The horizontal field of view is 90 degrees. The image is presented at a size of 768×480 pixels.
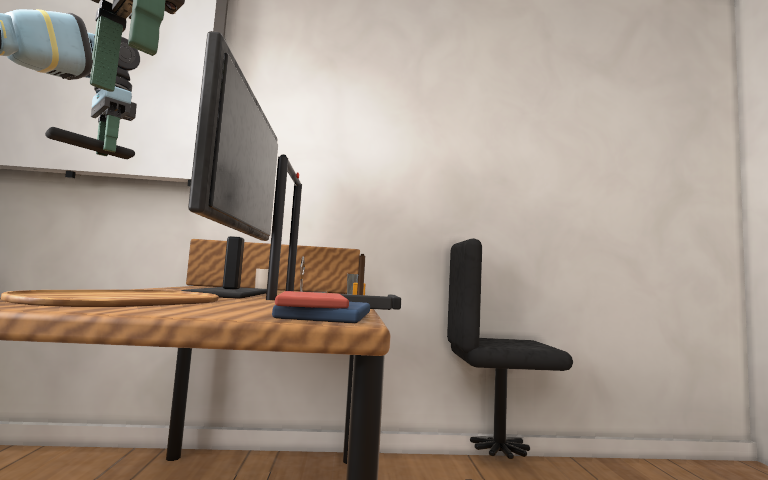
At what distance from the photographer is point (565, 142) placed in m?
2.117

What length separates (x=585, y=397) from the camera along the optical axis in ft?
6.531

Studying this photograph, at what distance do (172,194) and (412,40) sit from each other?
4.900 ft

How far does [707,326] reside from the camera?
2084 millimetres

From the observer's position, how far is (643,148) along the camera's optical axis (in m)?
2.153

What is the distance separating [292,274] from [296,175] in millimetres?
382

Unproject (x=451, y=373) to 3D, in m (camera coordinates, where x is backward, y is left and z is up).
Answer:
(-1.945, -0.341, -0.674)

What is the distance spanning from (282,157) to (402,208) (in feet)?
3.015

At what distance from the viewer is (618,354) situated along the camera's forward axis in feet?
6.651

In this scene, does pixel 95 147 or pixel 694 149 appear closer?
pixel 95 147

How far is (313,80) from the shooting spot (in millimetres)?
2030

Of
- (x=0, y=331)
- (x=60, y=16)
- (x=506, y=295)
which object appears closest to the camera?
(x=0, y=331)

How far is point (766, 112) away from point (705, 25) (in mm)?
628

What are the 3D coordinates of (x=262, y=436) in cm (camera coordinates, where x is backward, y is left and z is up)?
(-181.3, 57.2, -92.5)

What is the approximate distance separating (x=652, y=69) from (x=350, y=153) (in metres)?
1.802

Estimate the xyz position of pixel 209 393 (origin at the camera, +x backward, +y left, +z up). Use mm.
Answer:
(-1839, 834, -733)

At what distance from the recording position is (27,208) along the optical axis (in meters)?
1.850

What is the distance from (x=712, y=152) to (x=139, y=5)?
280.2 cm

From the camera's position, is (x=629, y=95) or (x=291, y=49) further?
(x=629, y=95)

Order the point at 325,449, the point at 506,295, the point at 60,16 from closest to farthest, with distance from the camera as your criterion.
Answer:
the point at 60,16
the point at 325,449
the point at 506,295

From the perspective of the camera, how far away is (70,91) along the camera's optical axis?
5.944 ft

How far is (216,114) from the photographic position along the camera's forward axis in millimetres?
1000
